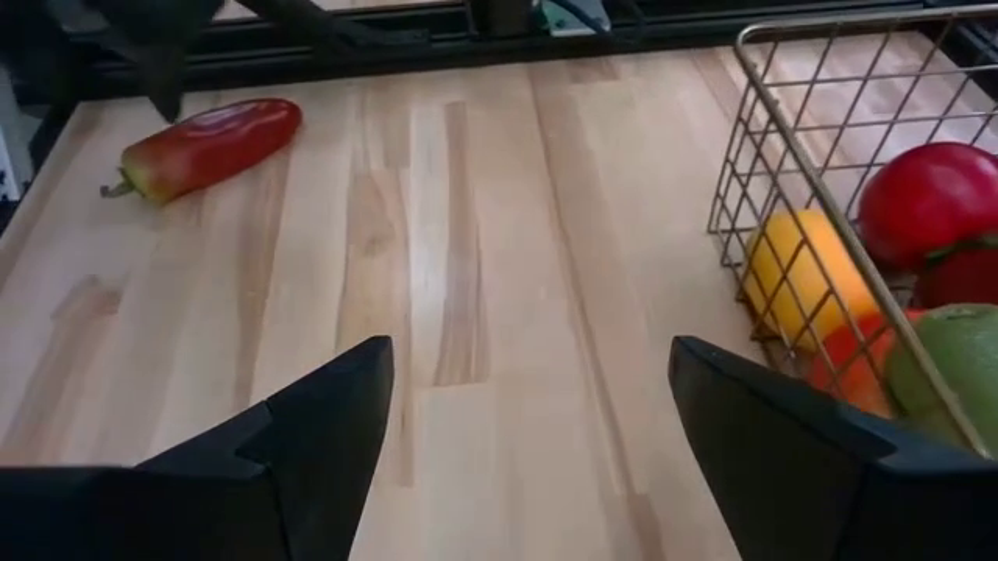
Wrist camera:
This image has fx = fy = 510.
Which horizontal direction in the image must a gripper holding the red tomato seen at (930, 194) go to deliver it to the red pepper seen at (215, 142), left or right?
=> left
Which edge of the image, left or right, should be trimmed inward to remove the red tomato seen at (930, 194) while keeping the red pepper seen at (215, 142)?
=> right
